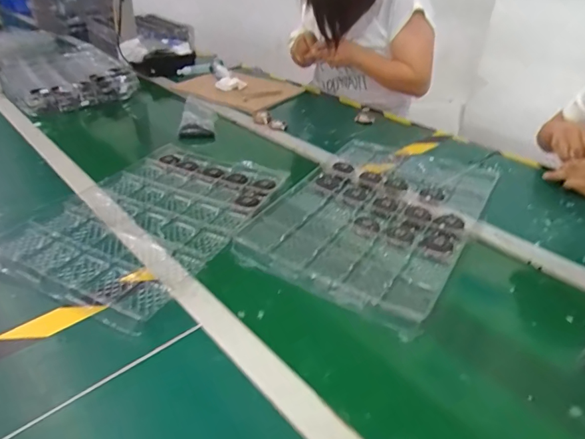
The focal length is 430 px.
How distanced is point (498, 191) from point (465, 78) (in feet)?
4.075

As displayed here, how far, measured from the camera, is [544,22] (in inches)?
54.00

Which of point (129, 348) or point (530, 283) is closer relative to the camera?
point (129, 348)

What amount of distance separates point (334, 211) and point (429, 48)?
2.424 ft

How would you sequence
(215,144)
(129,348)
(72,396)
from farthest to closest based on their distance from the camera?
(215,144), (129,348), (72,396)

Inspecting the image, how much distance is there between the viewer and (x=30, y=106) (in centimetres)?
114.6

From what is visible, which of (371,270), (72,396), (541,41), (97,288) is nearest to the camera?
(72,396)

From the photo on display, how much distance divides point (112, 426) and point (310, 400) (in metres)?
0.204

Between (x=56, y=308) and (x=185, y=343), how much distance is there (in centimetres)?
18.4

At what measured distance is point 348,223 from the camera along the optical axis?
0.740 metres

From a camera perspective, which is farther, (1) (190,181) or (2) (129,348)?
(1) (190,181)

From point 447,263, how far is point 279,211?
0.268 metres

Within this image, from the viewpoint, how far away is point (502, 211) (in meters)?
0.756

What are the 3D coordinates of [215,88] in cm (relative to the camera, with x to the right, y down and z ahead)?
(-23.5, -39.5, 129.7)

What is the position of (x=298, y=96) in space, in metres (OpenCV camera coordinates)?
(0.017, -0.352, 1.249)

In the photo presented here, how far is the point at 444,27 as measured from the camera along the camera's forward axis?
168.0 cm

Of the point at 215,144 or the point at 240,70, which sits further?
the point at 240,70

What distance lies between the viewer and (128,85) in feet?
4.076

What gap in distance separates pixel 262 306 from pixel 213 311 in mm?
66

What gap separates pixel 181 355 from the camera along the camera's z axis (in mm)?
486

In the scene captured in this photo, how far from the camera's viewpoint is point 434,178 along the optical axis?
845 millimetres

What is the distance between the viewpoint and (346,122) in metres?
1.083

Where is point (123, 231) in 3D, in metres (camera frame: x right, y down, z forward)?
(-0.275, 0.019, 0.687)
